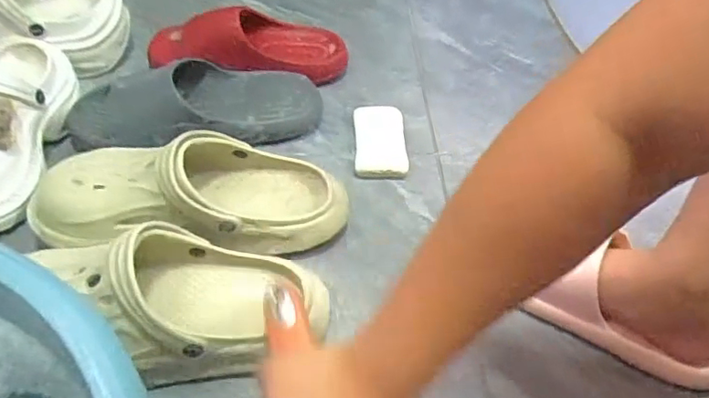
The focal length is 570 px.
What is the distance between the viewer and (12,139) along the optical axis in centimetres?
55.5

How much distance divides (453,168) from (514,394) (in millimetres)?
266

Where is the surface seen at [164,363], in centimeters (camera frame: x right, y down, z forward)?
(-15.1, 13.1, 45.3)

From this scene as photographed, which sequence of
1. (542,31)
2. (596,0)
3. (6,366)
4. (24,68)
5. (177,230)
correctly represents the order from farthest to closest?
(596,0)
(542,31)
(24,68)
(177,230)
(6,366)

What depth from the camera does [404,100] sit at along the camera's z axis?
0.73m

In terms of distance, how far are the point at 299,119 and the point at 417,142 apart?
0.468 ft

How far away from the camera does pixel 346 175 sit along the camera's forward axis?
63.8cm

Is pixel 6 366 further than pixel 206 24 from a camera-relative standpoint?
No

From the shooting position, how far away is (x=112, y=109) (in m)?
0.65

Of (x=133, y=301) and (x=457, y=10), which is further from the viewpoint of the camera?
(x=457, y=10)

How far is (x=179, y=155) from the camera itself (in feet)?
1.68

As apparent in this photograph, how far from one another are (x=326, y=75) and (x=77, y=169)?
322 mm

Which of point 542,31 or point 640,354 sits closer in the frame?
point 640,354

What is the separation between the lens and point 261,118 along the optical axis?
651mm

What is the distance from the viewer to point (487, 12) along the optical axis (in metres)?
0.88

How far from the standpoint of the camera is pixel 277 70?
27.95 inches

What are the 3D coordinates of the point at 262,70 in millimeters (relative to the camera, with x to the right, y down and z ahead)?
(-114, -159, 704)

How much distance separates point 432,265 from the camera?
340mm

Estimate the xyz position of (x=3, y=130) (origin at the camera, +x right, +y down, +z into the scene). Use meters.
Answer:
(-0.338, -0.065, 0.547)

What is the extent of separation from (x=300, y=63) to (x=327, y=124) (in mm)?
96

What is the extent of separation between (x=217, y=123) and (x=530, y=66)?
1.492ft

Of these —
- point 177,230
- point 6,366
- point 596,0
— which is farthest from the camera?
point 596,0

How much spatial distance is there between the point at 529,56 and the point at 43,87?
2.079 feet
